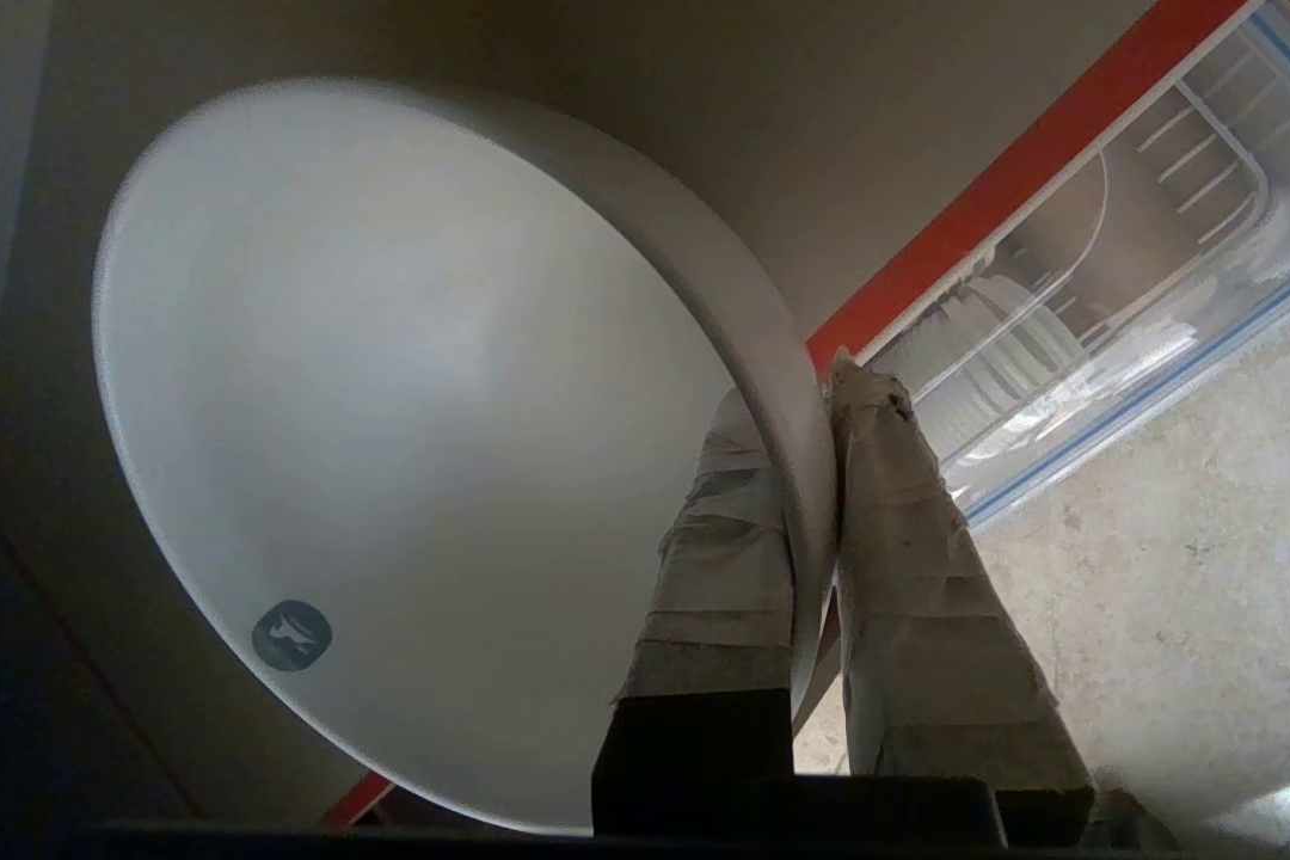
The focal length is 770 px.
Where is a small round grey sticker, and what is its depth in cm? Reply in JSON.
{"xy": [292, 631], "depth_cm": 15.2}
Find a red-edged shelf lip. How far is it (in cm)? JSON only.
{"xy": [1008, 177], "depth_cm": 13.5}
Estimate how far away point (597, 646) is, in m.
0.166
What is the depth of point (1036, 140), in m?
0.131
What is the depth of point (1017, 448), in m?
0.333
